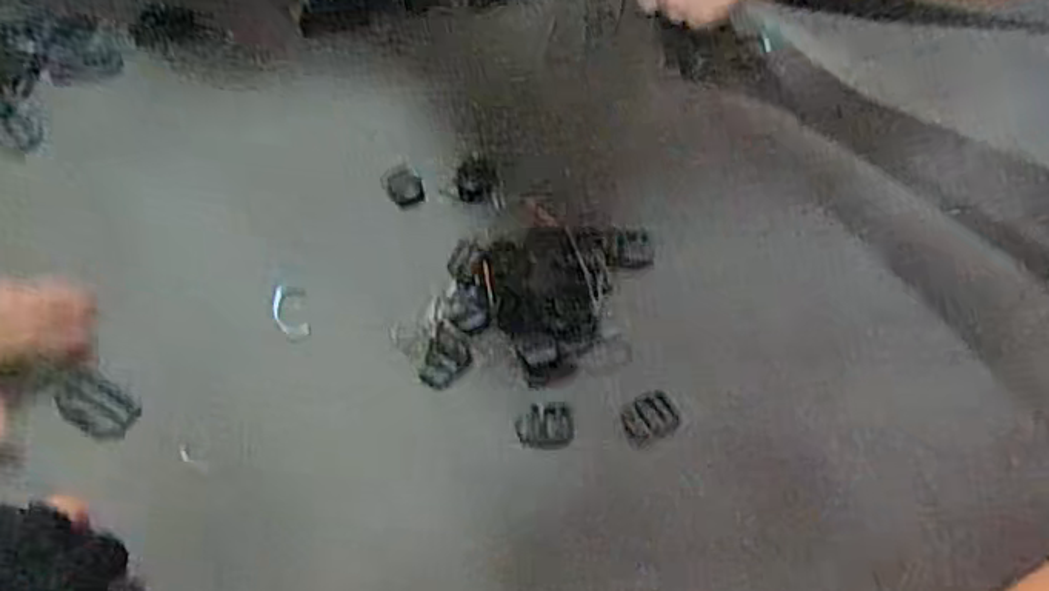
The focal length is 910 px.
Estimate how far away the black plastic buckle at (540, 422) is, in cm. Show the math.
Opposite edges: (514, 425), (574, 425)
Real size ≈ 3.1 cm
Size in the image = 574 - 514 = 60 px
Depth = focal length × real size / size in the image = 910 × 3.1 / 60 = 47.0 cm
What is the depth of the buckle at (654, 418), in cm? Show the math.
Opposite edges: (623, 430), (677, 406)
Real size ≈ 3.1 cm
Size in the image = √((677 - 623)² + (430 - 406)²) = 59 px
Depth = focal length × real size / size in the image = 910 × 3.1 / 59 = 47.8 cm
